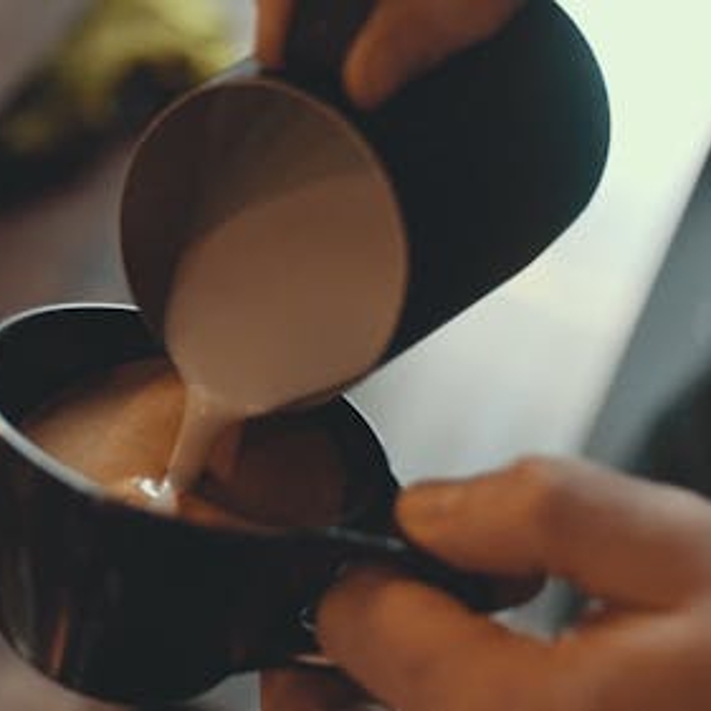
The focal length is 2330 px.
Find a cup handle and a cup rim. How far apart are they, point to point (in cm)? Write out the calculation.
Cup handle: pixel (426, 570), depth ≈ 47.3 cm
Cup rim: pixel (79, 479), depth ≈ 48.1 cm
Offset across the image ≈ 7.3 cm
Depth offset = 48.1 − 47.3 = 0.8 cm
Total distance = √(offset across the image² + depth offset²) = √(7.3² + 0.8²) = 7.3 cm
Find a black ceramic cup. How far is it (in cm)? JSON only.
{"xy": [132, 557], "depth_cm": 48.5}
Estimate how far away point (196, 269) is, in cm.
53.9
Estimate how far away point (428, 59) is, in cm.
48.0
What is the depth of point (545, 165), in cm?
50.2
